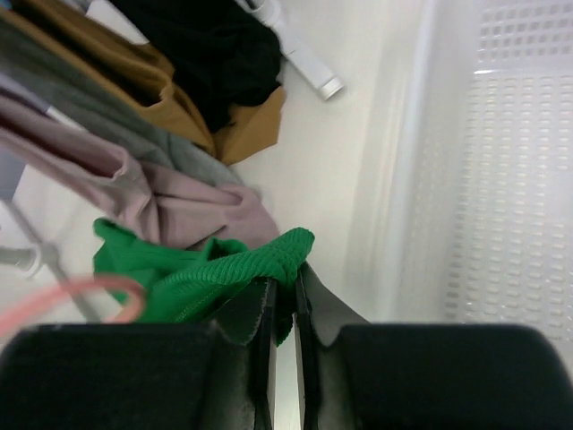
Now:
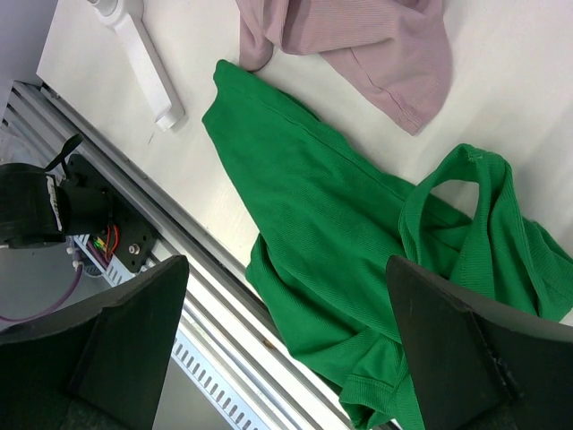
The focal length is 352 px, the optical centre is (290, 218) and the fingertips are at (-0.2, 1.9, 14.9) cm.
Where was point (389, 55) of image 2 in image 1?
[229, 235]
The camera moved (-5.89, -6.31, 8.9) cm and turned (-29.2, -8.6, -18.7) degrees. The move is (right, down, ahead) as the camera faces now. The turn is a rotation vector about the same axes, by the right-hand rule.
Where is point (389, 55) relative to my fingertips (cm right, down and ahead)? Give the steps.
Match in image 1: (229, 235)
Lens distortion: small
Corrected for the turn = (229, 235) rotated by (29.2, 8.6, 18.7) degrees = (308, 33)
Parallax in x = 308 − 389 = -81 px
Pixels from centre = 308 − 290 = 18 px
Depth = (focal length × move right − pixels from centre × move ahead) / parallax = (352 × (-5.89) − 18 × 8.9) / (-81) = (-2073.28 − 160.2) / (-81) = -2233.48 / (-81) = 27.6 cm
Right of the camera ≈ 7.9 cm
Down from the camera ≈ -12.9 cm
From the fingertips = (right, down, depth) − fingertips = (7.9, -12.9, 27.6) − (-0.2, 1.9, 14.9) = (8.1, -14.8, 12.7) cm
Would closing now pinch that exact spot? no
